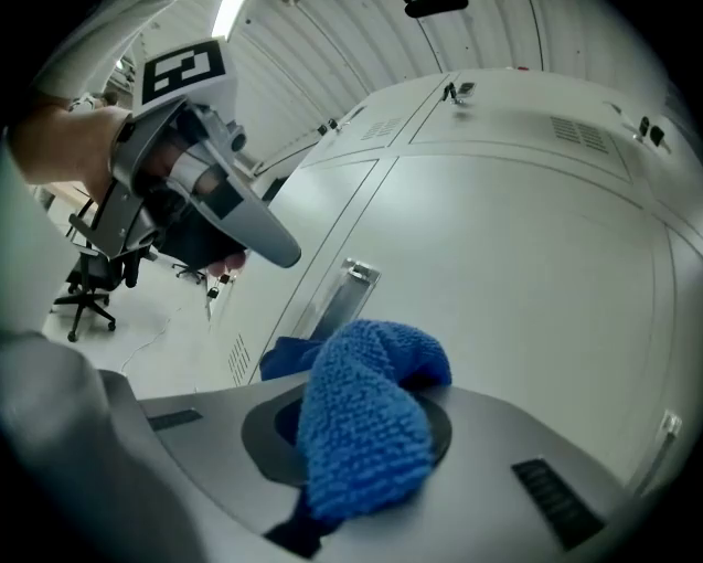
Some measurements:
(1) What's the depth of the surface at <275, 148> in this frame?
Solution: About 266 cm.
(2) What's the camera's distance to the surface at <283, 282>?
Solution: Approximately 20 cm.
(3) How much distance separates the camera from the surface at <496, 352>?
Solution: Depth: 7 cm.
(4) Is it more than 12 cm from the camera to the surface at <263, 284>? Reply YES or NO.
Solution: YES
(5) Give the depth of the surface at <214, 180> relative to the camera.
Solution: Around 7 cm.
(6) Range to the surface at <466, 371>?
Solution: Its depth is about 8 cm.
(7) Depth estimate for the surface at <487, 389>, please.
Solution: Depth: 7 cm.
(8) Judging from the image, how far is the surface at <487, 389> from the surface at <263, 284>?
Solution: Just about 27 cm.
